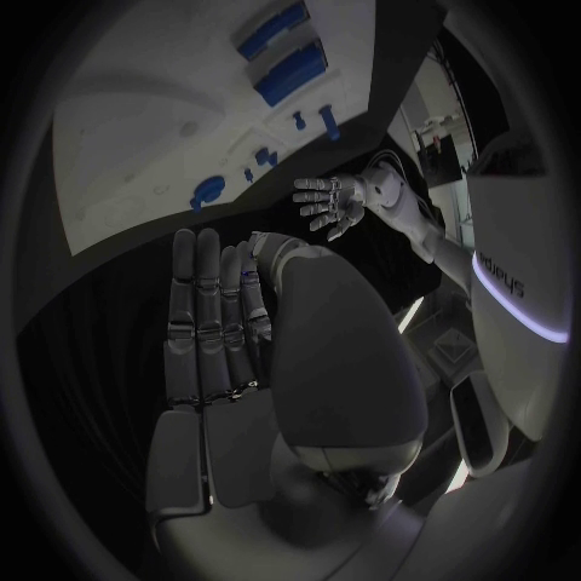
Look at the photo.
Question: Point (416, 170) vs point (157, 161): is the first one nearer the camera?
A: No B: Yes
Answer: A

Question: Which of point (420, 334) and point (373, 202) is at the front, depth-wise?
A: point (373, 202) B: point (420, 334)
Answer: A

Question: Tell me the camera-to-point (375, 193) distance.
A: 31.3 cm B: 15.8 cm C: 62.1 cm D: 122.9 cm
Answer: A

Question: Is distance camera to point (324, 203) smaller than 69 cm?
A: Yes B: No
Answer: A

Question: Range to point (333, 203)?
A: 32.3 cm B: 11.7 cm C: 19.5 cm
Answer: A

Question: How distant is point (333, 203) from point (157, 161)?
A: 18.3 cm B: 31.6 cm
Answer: B

